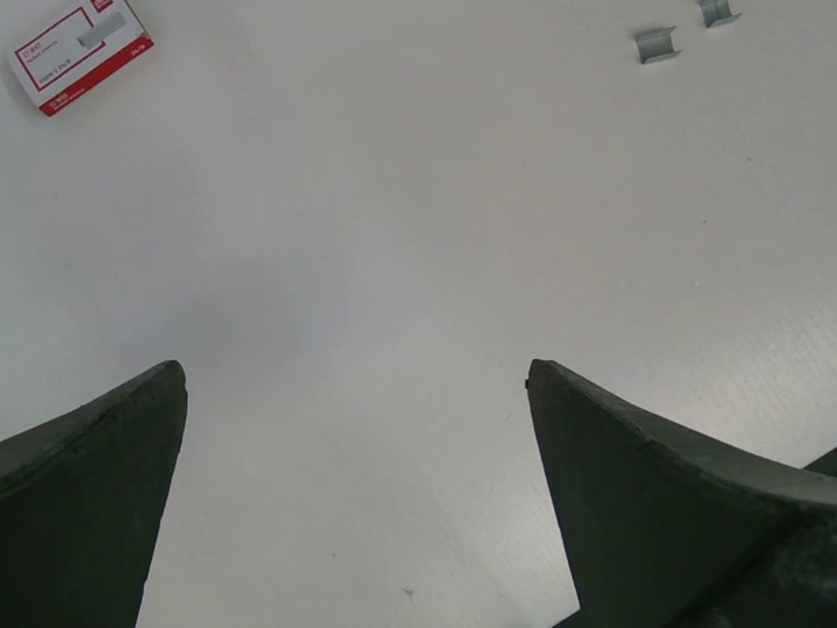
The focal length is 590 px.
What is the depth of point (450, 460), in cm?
28.8
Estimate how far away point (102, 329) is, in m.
0.30
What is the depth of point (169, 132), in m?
0.31
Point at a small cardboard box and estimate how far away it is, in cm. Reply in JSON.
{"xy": [94, 37], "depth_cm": 29.9}
